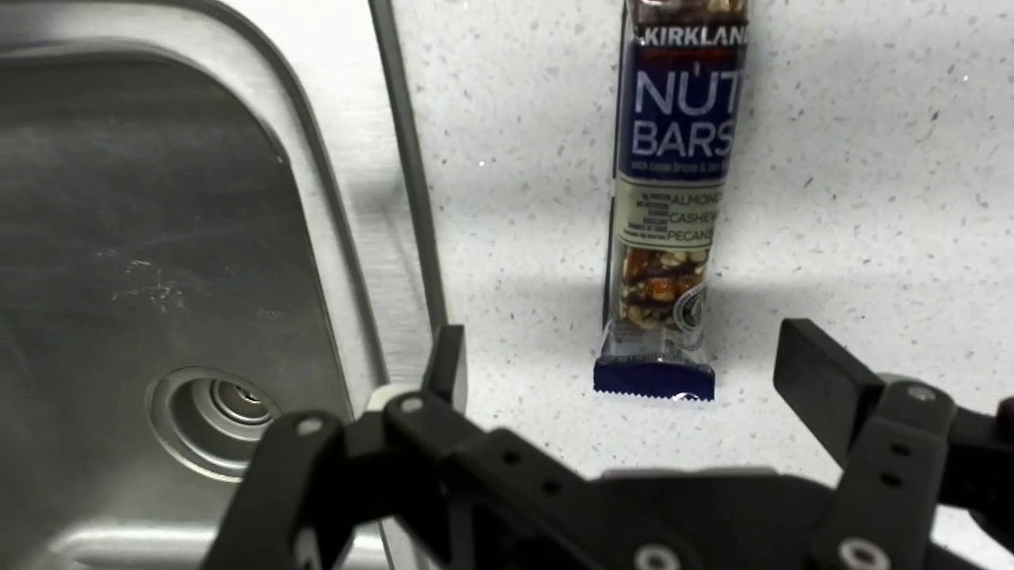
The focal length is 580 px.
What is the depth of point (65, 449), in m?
0.47
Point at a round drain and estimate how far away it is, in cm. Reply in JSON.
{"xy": [212, 412], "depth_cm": 47.7}
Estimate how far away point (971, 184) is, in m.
0.19
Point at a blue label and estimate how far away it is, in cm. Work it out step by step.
Position in the image: (681, 80)
Endpoints: (621, 96), (737, 106)
Span in pixels = √((737 − 621)² + (106 − 96)²) = 116 px
Actual span ≈ 3.3 cm
Depth = focal length × actual span ÷ span in pixels = 580 × 3.3 ÷ 116 = 16.5 cm
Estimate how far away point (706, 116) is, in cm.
16.8
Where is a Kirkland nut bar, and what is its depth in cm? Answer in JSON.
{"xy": [684, 34], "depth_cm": 15.9}
